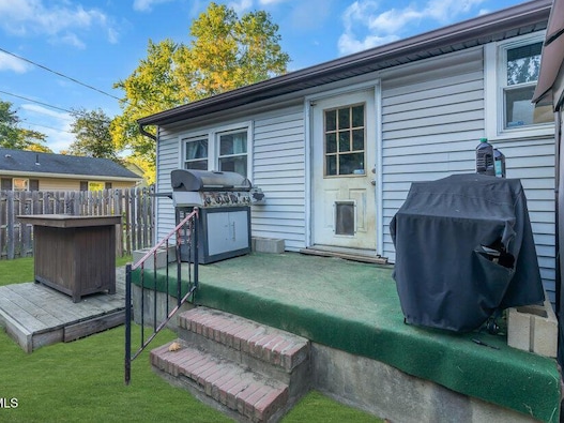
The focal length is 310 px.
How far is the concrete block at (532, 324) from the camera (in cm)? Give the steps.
Endpoints: (547, 296), (547, 357)
True size ≈ 31.1 cm
Size in the image = 357 − 296 = 61 px
Depth = focal length × true size / size in the image = 310 × 31.1 / 61 = 158.0 cm
